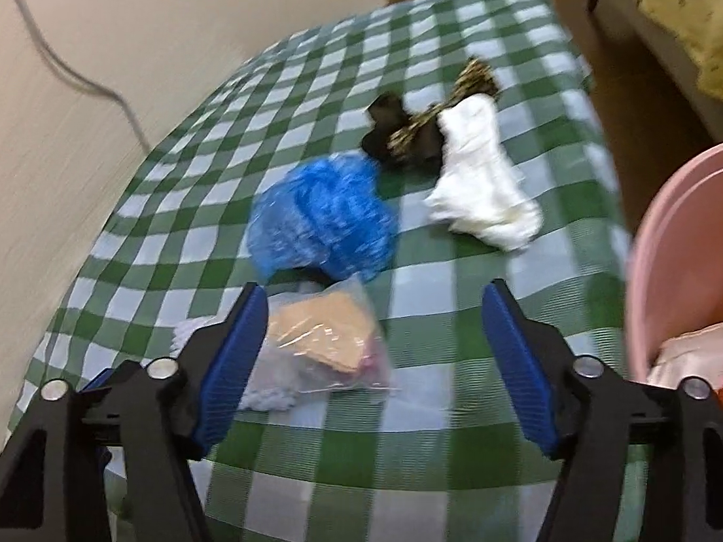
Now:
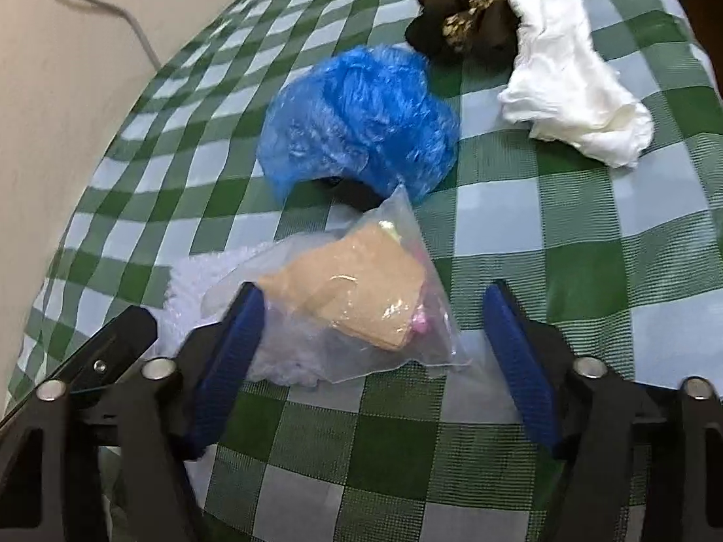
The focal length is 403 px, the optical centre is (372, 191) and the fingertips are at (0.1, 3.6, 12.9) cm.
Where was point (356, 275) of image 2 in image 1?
[323, 322]
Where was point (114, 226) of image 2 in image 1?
[115, 292]
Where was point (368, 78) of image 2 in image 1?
[329, 188]
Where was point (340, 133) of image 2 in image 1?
[308, 233]
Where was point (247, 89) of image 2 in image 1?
[230, 181]
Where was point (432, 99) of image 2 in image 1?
[379, 202]
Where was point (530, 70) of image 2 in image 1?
[450, 178]
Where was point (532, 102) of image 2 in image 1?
[449, 205]
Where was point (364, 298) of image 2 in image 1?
[329, 338]
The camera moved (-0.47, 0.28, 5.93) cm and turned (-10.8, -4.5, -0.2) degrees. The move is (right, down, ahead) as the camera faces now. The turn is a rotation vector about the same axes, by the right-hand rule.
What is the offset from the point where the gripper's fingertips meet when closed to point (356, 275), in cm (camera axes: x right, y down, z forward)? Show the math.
In image 1: (323, 322)
Lens distortion: too large to triangulate
Depth ≈ 12.0 cm
Right of the camera = (x - centre x) · depth / focal length = (356 - 372) · 12.0 / 403 = -0.5 cm
Down from the camera = (y - centre y) · depth / focal length = (275 - 191) · 12.0 / 403 = 2.5 cm
From the fingertips = (right, down, depth) - fingertips = (-0.5, 2.5, 12.0) - (0.1, 3.6, 12.9) = (-0.6, -1.1, -0.9) cm
Between the fingers? maybe
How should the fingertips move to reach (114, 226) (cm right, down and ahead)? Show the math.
In image 1: (115, 292)
Lens distortion: too large to triangulate
Depth ≈ 25.3 cm
Right of the camera ≈ -19.1 cm
Down from the camera ≈ 2.6 cm
From the fingertips = (right, down, depth) - fingertips = (-19.1, 2.6, 25.3) - (0.1, 3.6, 12.9) = (-19.2, -1.0, 12.4) cm
Between the fingers? no
